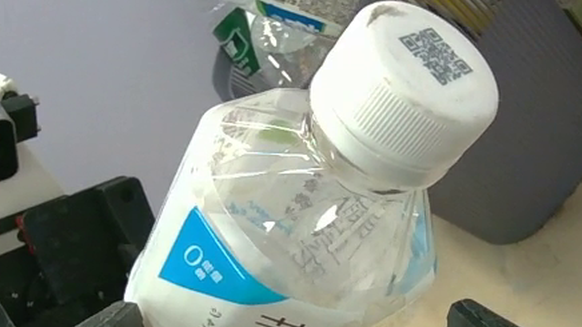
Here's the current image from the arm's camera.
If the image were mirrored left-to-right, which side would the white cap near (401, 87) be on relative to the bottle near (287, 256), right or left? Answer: left
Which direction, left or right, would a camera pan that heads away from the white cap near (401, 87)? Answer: left
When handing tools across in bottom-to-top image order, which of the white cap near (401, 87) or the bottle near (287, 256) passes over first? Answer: the bottle
